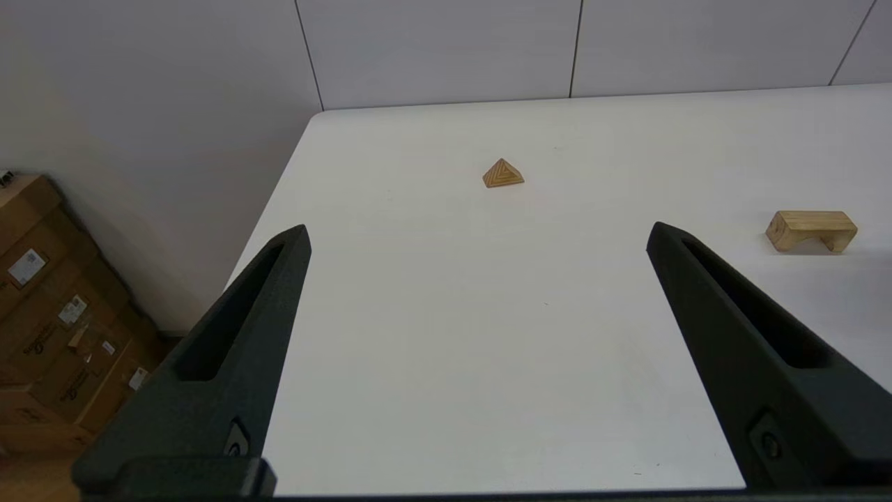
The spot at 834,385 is 251 millimetres above the table.
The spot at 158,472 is 260 millimetres above the table.
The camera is 318 millimetres above the table.
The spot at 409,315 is 0 millimetres above the table.
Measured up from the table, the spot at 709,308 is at 240 millimetres.
